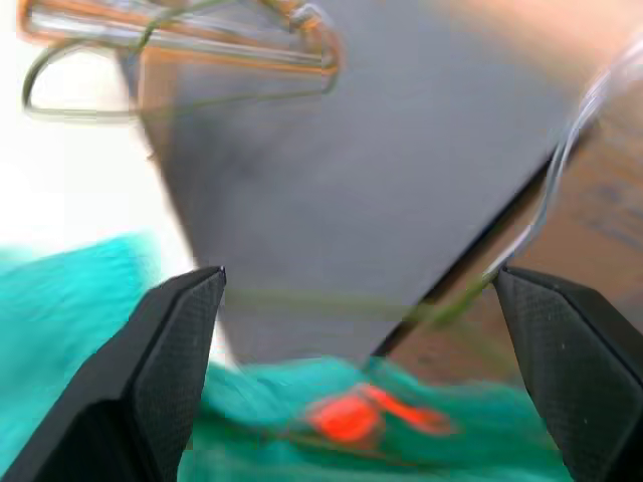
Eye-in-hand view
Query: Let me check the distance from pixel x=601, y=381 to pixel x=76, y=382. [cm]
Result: about 8.7 cm
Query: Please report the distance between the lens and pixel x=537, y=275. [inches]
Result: about 3.6 in
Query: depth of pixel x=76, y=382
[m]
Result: about 0.061 m
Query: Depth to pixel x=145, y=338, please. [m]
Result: about 0.067 m
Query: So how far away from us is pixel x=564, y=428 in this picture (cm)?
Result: about 8.0 cm
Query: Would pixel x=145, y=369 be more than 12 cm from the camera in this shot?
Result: no
